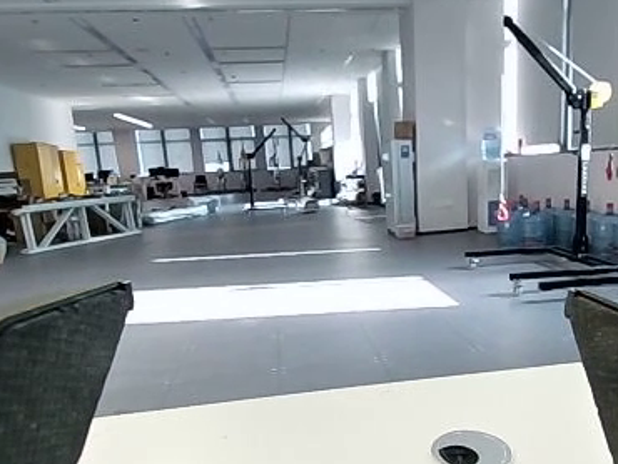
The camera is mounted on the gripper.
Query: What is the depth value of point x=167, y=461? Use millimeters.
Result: 395
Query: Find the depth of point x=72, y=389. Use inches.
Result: 3.2
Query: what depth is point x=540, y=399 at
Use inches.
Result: 16.8
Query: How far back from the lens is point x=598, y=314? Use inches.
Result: 3.2
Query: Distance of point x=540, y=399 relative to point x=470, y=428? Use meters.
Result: 0.082
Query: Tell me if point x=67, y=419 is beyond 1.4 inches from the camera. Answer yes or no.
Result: yes
